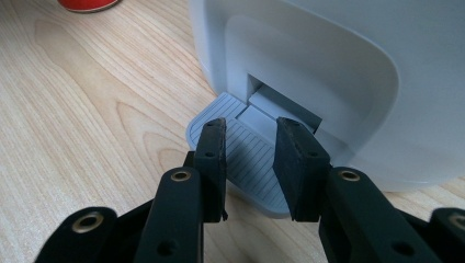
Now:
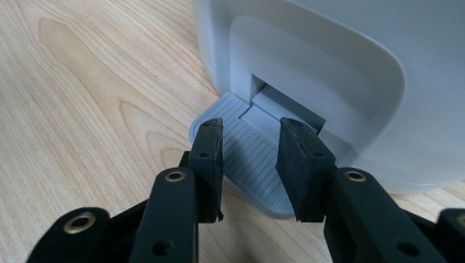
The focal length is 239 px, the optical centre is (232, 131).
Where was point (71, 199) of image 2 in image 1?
[69, 201]
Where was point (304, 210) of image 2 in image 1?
[299, 210]
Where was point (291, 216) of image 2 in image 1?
[287, 215]
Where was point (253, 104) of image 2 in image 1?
[250, 104]
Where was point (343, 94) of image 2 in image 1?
[339, 93]
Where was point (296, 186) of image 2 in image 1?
[293, 186]
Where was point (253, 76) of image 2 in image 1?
[250, 75]
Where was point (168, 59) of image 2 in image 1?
[165, 60]
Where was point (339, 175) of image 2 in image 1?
[333, 175]
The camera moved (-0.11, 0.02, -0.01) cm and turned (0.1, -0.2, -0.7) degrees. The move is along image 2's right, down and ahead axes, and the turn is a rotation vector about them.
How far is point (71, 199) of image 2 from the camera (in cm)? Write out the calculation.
In image 1: (69, 201)
Lens distortion: small
Without the rotation = (69, 201) rotated by (-0.1, 0.2, 0.7) degrees = (69, 199)
Disparity in x = 69 - 71 = -2 px, too small to triangulate
Estimated depth ~ 11.2 cm
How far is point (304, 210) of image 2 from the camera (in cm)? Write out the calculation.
In image 1: (299, 210)
Lens distortion: small
Without the rotation = (299, 210) rotated by (-0.1, 0.2, 0.7) degrees = (299, 211)
Disparity in x = 299 - 304 = -5 px, too small to triangulate
Estimated depth ~ 7.4 cm
